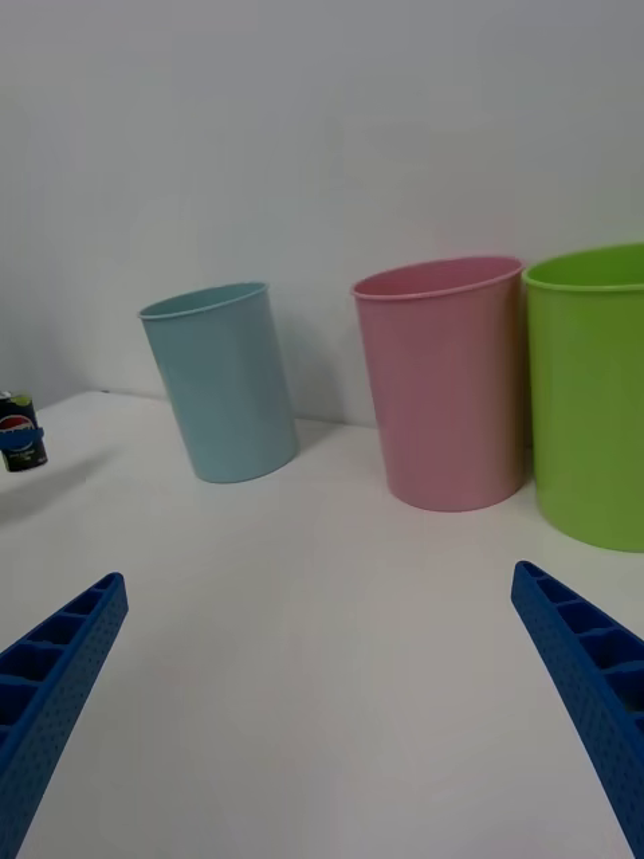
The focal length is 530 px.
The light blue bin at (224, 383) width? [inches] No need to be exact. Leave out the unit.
5
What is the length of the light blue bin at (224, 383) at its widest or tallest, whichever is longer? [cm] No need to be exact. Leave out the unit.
26
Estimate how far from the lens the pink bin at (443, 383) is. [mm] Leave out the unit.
447
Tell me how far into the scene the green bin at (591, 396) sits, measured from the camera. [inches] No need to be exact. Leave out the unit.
15
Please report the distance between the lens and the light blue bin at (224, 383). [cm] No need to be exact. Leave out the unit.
59
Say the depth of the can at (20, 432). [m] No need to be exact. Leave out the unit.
0.70
